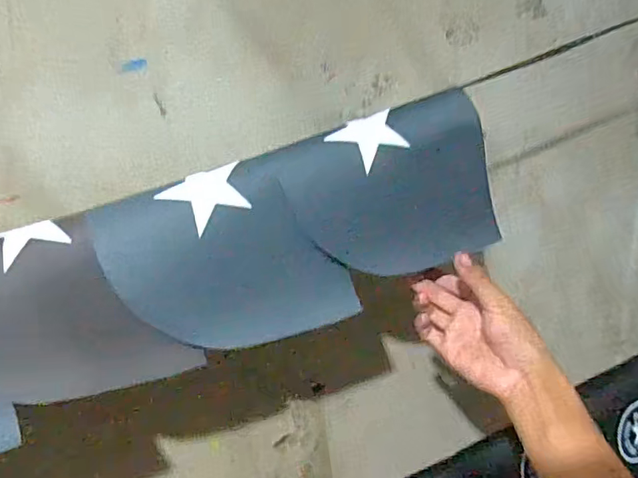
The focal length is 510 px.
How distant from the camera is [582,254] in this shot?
938 millimetres

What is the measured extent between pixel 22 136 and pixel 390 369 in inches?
22.45

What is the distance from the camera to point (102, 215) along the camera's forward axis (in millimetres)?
391

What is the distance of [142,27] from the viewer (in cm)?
51.0

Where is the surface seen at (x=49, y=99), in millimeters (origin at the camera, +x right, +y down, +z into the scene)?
(-265, -137, 482)

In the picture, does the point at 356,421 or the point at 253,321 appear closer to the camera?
the point at 253,321

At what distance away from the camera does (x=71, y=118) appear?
1.628ft

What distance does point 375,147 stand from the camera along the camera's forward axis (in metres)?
0.47

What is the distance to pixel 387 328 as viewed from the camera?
75.9 centimetres

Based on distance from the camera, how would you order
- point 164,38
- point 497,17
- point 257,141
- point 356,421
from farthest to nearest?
point 356,421 → point 497,17 → point 257,141 → point 164,38

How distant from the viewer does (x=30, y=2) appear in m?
0.45

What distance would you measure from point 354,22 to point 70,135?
346 mm

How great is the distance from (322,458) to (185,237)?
50.0cm

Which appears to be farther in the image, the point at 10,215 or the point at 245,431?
the point at 245,431

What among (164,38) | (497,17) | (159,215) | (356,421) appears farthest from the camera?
(356,421)

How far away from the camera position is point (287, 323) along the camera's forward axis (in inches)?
17.89

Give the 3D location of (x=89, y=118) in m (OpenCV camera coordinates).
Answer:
(-0.235, -0.123, 0.504)

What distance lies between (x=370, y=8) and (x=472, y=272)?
1.136 ft

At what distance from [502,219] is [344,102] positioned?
34.0cm

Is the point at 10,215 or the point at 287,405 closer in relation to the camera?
the point at 10,215

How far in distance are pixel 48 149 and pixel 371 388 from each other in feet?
1.78

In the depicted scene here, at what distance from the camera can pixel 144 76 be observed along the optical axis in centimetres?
52.2

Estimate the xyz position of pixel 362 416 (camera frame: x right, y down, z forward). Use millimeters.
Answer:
(63, 268, 770)
